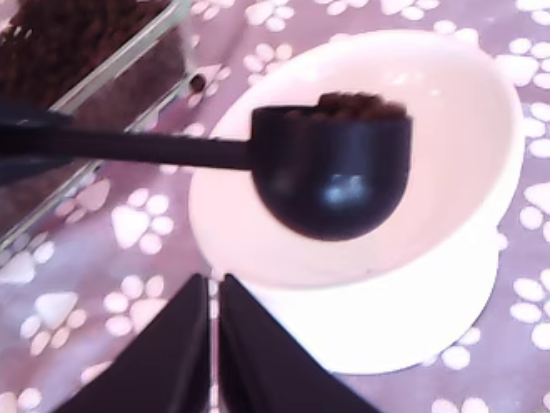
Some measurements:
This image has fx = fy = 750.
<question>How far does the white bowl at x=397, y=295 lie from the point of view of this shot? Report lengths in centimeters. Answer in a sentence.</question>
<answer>The estimated depth of the white bowl at x=397, y=295 from the camera is 24.8 cm.</answer>
